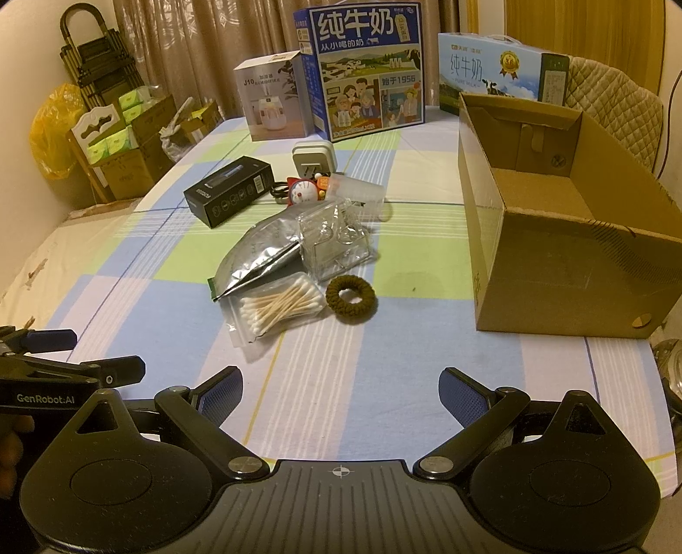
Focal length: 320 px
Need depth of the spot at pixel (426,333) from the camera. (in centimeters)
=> 28.7 cm.
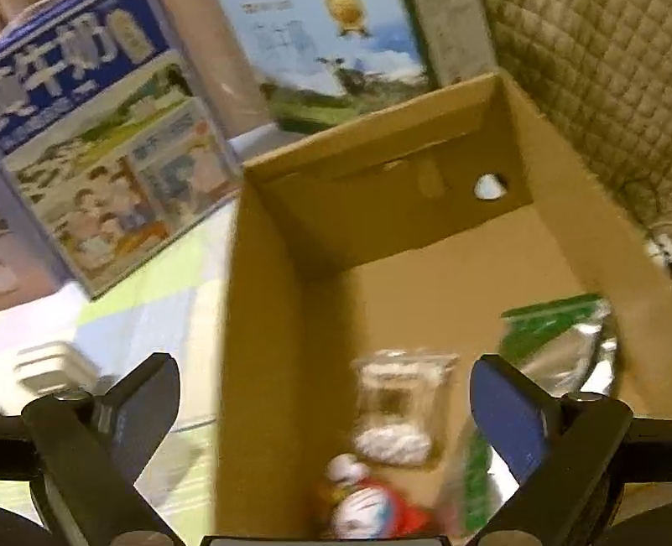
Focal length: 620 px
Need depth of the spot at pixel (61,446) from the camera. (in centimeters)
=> 8.0 cm.
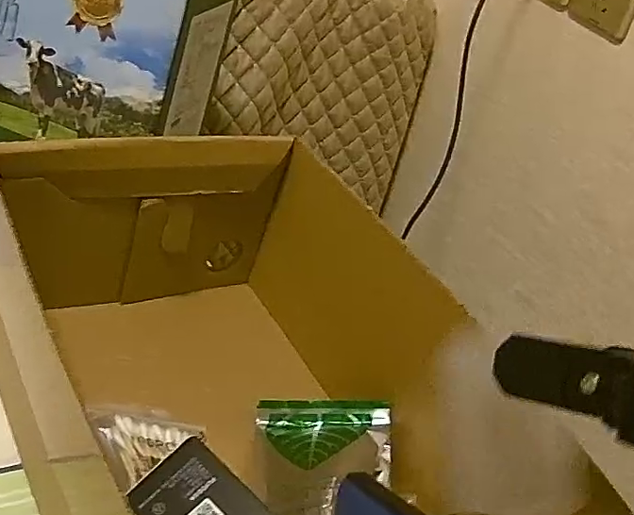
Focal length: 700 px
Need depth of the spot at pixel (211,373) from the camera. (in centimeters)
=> 45.5 cm.
